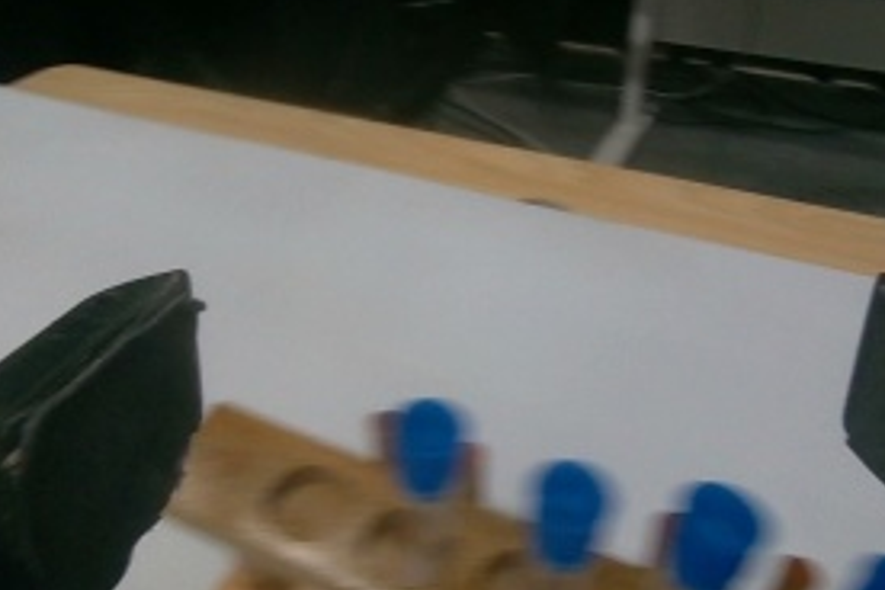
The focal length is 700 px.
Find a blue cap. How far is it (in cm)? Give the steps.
Position in the image: (569, 488)
Opposite edges: (570, 463), (570, 569)
Size in pixels = 569 - 463 = 106 px
Actual size ≈ 2.1 cm
Depth = focal length × actual size / size in pixels = 700 × 2.1 / 106 = 13.9 cm
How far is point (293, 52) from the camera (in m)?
1.622
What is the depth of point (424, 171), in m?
0.514
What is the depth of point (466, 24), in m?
2.067
